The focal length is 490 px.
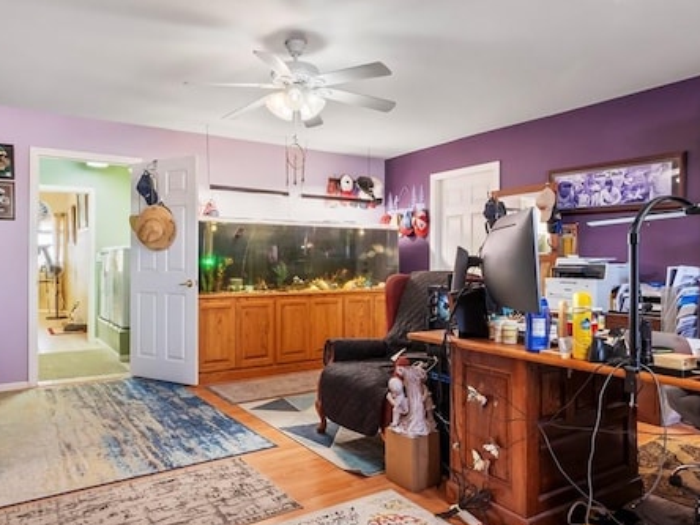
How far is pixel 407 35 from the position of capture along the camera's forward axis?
2.85 metres

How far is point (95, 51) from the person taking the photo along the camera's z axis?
9.53ft

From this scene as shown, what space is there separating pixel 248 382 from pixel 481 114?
3247 mm

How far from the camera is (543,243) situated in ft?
14.2

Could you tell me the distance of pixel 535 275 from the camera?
1.78m

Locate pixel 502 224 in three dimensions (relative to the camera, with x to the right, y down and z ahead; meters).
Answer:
(0.62, -0.16, 2.06)

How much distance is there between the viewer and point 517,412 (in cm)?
208

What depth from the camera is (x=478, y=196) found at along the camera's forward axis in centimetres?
533

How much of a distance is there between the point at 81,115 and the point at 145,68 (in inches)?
57.7

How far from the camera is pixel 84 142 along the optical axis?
431cm

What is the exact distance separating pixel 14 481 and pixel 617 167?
4.57 m

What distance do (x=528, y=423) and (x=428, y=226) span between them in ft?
12.9

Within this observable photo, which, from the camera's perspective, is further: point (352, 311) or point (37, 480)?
point (352, 311)

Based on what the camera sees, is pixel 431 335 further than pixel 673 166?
No

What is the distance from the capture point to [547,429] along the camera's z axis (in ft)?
6.97

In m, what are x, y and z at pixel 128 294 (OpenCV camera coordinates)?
(-2.51, 0.36, 5.36)

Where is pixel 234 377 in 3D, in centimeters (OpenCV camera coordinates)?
(-111, 110, 461)

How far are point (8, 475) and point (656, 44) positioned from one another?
4.40m

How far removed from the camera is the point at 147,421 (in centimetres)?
334

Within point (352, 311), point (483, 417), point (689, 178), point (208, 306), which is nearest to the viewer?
point (483, 417)

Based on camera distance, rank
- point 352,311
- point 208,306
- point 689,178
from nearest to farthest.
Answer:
point 689,178
point 208,306
point 352,311

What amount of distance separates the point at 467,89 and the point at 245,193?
101 inches

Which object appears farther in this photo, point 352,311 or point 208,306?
point 352,311
